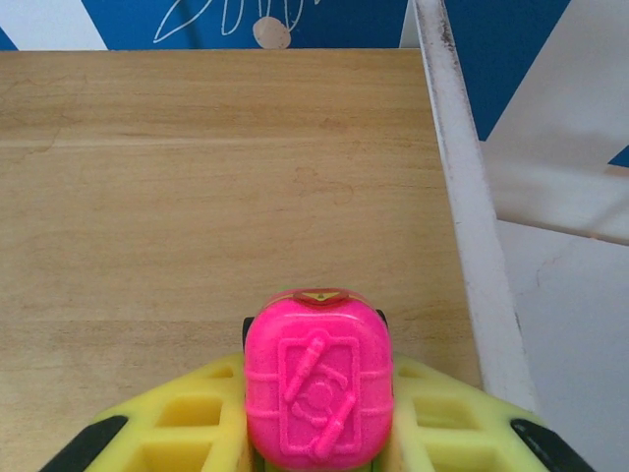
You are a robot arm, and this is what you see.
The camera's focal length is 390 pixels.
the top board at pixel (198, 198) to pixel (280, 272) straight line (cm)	4
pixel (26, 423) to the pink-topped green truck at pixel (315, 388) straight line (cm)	9
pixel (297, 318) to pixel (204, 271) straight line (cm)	7
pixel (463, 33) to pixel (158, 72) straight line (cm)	26
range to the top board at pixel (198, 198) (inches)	5
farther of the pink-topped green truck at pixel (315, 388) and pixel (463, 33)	pixel (463, 33)
